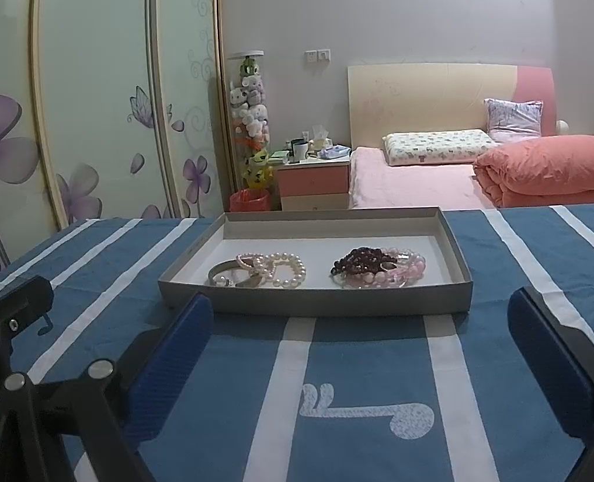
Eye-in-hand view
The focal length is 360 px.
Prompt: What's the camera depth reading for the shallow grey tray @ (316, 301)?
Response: 0.34 m

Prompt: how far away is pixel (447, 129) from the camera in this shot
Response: 2.13 m

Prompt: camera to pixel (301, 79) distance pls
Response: 2.25 m

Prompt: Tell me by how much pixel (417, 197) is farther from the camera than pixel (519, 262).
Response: 1.08 m

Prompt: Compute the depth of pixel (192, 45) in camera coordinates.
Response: 1.86 m

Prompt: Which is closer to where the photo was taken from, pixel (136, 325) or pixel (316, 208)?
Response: pixel (136, 325)

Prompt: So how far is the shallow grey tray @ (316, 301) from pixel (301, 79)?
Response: 2.23 m

